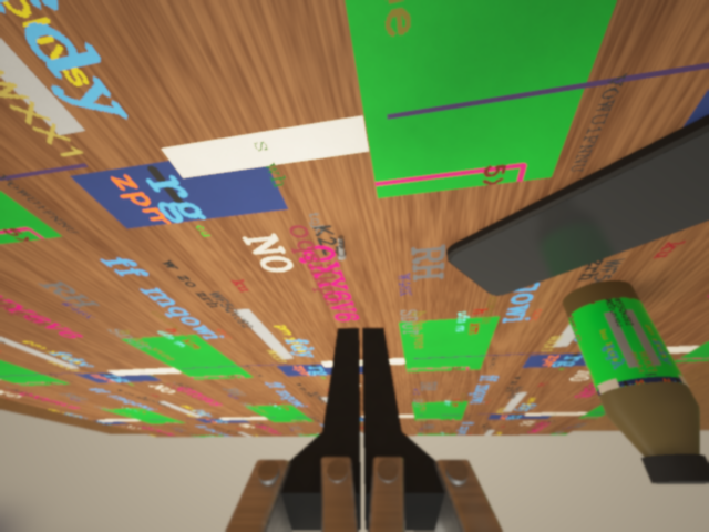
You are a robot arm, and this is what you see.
How far does the arm still need to advance before the fingertips are even with the bottle? Roughly is fine. Use a full sentence. The remaining forward travel before the fingers are even with the bottle is 51 mm.
How far does the arm still need to advance before the fingertips are even with the bolt? Roughly is fine. Use a full sentence. The remaining forward travel before the fingers are even with the bolt is 100 mm.
How far does the arm still need to advance before the fingertips are even with the phone? Roughly is fine. Use a full sentence. The remaining forward travel before the fingers are even with the phone is 82 mm.
How far does the arm still need to advance before the fingertips are even with pixel <619, 411>? Roughly is fine. Use a full sentence. The remaining forward travel before the fingers are even with pixel <619, 411> is 43 mm.
How far does the arm still need to advance before the fingertips are even with pixel <422, 177>? Roughly is fine. Use a full sentence. The remaining forward travel before the fingers are even with pixel <422, 177> is 85 mm.
How far does the arm still need to advance before the fingertips are even with pixel <301, 358>? Roughly is fine. Use a full sentence. The remaining forward travel before the fingers are even with pixel <301, 358> is 185 mm.
How far do I need to slide sideways to line up with the phone? Roughly is fine. Use a full sentence. To line the gripper up with the phone, it needs to move 128 mm to the right.
